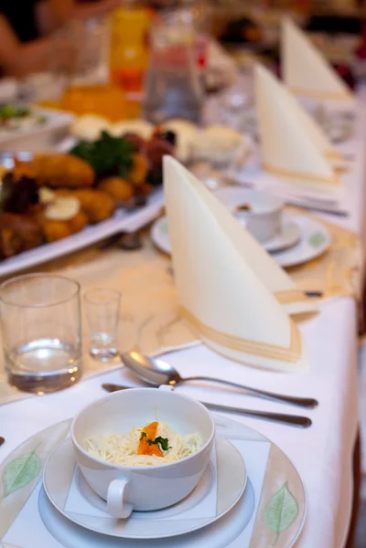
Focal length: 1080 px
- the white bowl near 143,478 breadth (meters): 0.100
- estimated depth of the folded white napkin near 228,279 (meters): 1.006
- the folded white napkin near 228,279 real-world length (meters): 0.226
